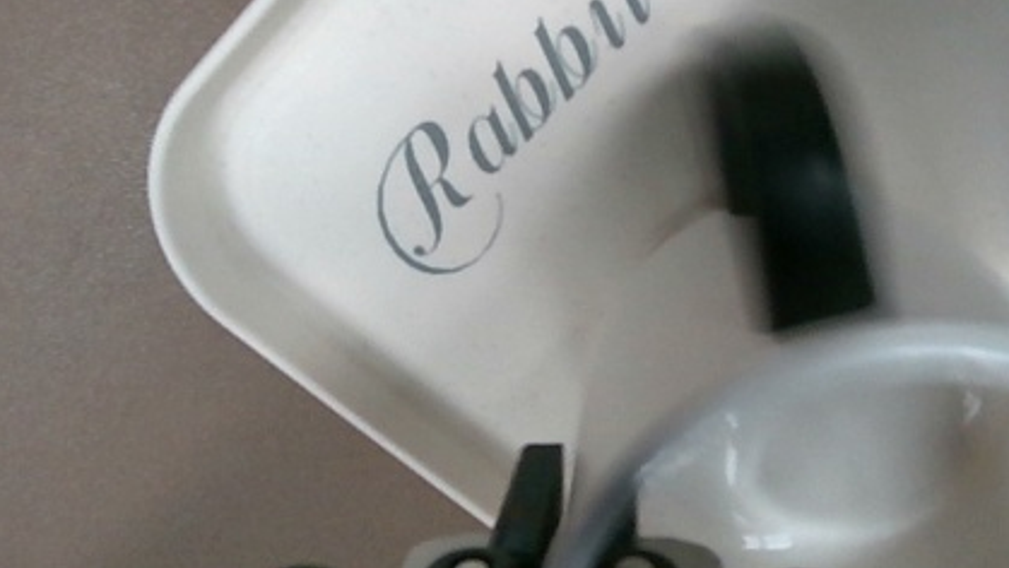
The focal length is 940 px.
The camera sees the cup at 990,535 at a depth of 18.4 centimetres.
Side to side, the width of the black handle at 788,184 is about 1.6 centimetres.
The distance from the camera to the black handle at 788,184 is 11.8 centimetres.
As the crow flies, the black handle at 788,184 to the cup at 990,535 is 10.9 centimetres.
